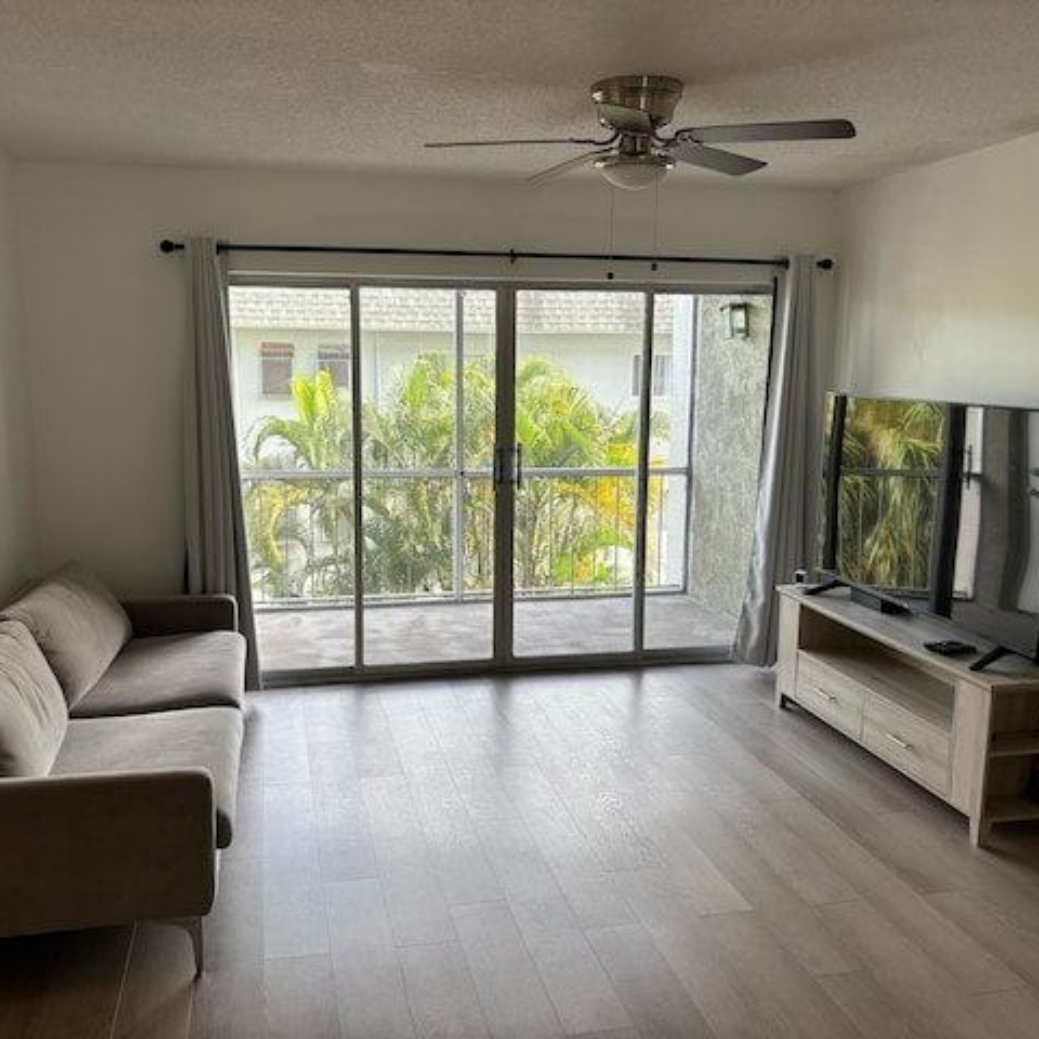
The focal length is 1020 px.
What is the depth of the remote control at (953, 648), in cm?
384.8
